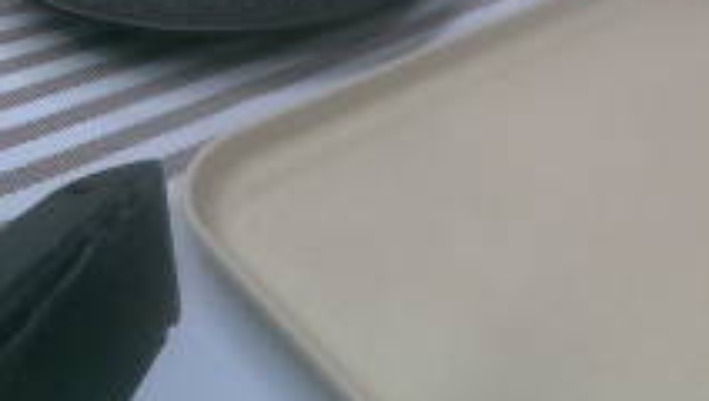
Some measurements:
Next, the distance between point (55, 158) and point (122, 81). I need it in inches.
Approximately 2 in
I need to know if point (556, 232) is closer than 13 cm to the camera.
No
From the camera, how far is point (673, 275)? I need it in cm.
Approximately 20 cm
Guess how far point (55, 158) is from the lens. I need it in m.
Approximately 0.25 m
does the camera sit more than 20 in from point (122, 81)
No
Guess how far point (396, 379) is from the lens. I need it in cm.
Approximately 18 cm
